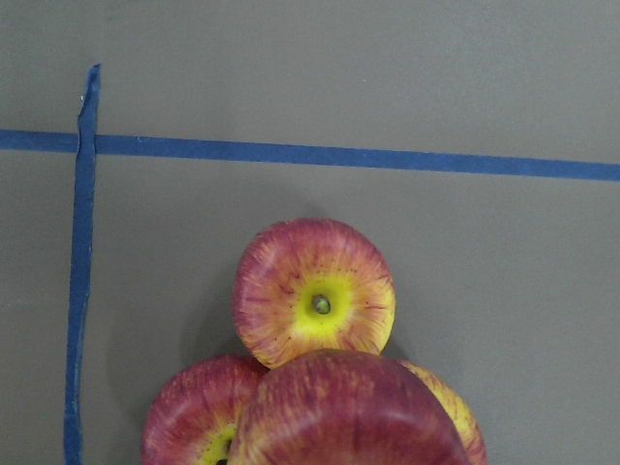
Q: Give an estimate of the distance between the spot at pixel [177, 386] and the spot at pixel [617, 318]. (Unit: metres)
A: 0.234 m
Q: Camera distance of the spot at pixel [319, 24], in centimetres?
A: 23.4 cm
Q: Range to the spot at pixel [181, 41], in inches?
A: 9.0 in
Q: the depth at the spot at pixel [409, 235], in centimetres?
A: 23.7 cm
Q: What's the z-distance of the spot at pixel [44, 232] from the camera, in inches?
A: 8.7 in
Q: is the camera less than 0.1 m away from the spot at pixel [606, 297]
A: no
